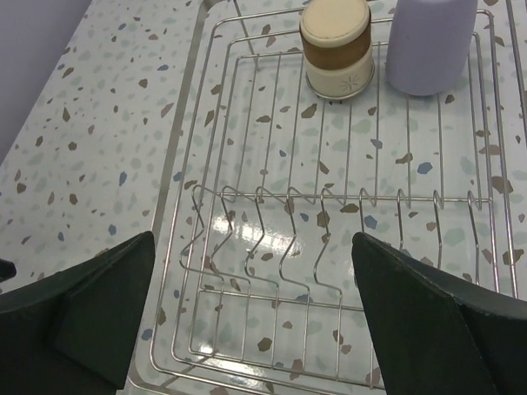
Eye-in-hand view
Query: After a horizontal flip of this photo, the lavender cup at pixel (431,34) would be on which side of the gripper: right or left?
[a] left [b] right
Result: a
Query: If the robot's rightward approach in the camera view was meant to end in line with the steel cup at pixel (336,43), which error did it make, overshot or stopped short?
[a] stopped short [b] overshot
Result: a
Query: Which side of the steel cup at pixel (336,43) is the inner side, facing the lavender cup at pixel (431,34), in the image, left or right?
[a] left [b] right
Result: b
